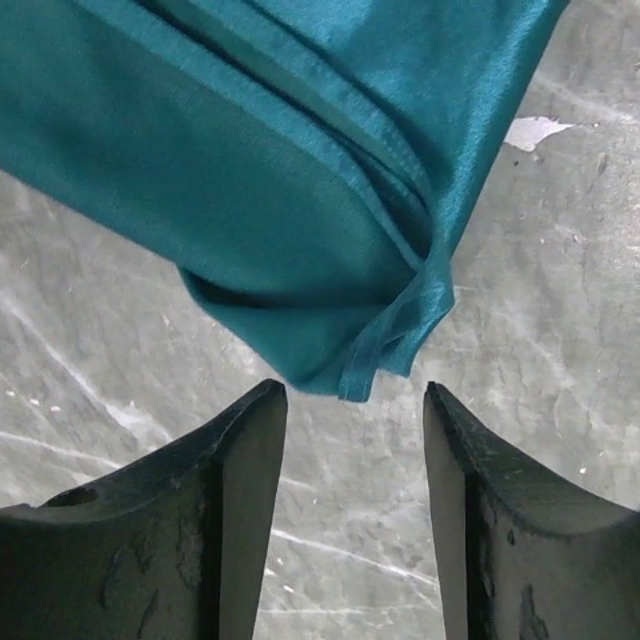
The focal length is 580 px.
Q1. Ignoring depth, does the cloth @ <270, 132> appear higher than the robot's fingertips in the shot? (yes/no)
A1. Yes

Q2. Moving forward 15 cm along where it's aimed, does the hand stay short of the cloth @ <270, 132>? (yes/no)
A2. No

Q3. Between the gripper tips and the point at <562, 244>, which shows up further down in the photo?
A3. The gripper tips

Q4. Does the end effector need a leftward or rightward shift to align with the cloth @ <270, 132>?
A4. Left

